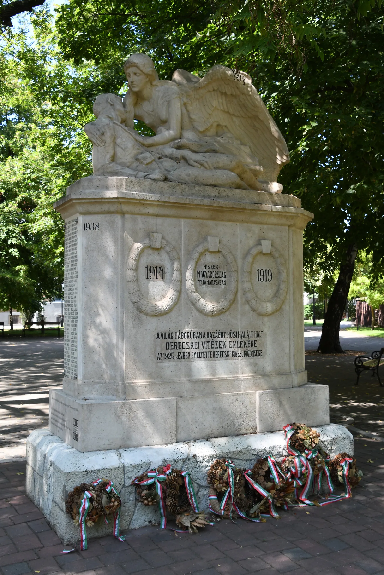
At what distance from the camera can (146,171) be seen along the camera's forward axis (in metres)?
5.45

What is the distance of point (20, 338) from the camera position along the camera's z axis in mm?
31250

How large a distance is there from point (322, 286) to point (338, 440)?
19235mm

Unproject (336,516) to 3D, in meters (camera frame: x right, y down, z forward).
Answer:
(1.28, 2.03, 4.86)

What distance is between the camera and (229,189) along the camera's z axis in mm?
5648

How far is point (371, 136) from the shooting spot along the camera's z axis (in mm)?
9352

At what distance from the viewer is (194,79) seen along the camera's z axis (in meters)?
6.26

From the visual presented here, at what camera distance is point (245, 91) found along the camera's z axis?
6105mm

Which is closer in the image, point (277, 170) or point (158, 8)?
point (277, 170)

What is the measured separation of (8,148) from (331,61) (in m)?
25.0

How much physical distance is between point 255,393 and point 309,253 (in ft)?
36.4

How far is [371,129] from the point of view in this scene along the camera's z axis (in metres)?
9.00

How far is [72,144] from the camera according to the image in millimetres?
18984

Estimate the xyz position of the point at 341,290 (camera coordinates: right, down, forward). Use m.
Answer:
(5.12, 0.09, 18.73)

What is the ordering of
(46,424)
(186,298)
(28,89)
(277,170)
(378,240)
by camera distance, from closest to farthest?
1. (186,298)
2. (277,170)
3. (46,424)
4. (378,240)
5. (28,89)

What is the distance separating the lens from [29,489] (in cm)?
536

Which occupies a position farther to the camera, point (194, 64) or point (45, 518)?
point (194, 64)

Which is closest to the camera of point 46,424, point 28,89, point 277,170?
point 277,170

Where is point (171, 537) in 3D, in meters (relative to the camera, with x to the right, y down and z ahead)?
(-0.16, 2.03, 4.43)

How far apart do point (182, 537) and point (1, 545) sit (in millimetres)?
1417

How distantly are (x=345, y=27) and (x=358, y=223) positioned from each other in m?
5.02

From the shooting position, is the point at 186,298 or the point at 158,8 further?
the point at 158,8

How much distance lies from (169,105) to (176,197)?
1.27m
